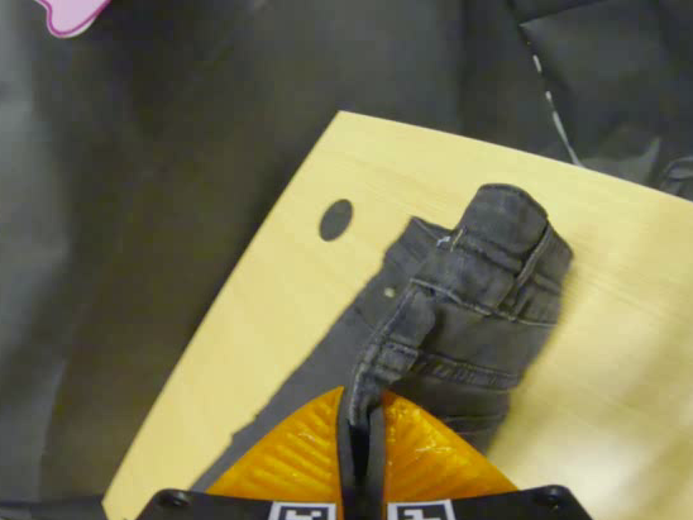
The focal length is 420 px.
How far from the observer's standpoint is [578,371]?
0.725 ft

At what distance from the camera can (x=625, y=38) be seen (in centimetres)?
53.8

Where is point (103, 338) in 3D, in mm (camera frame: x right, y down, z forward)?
(-362, 141, 521)

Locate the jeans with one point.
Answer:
[477, 313]

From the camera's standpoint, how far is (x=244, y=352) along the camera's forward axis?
1.638 ft

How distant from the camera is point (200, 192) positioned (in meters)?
0.516

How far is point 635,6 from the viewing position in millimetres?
456

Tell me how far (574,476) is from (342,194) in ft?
1.348

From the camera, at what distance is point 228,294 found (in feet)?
1.925

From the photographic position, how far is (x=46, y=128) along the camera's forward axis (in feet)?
1.167

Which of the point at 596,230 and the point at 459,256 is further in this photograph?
the point at 596,230

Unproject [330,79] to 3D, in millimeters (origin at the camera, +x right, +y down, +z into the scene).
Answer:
(-25, -298, 539)

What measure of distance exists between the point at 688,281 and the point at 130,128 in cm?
56.3

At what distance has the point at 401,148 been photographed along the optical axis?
0.438 m

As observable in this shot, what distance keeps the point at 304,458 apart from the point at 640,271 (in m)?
0.238

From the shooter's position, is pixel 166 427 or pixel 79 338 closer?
pixel 79 338

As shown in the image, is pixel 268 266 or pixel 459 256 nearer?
pixel 459 256

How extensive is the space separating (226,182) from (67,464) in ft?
2.380
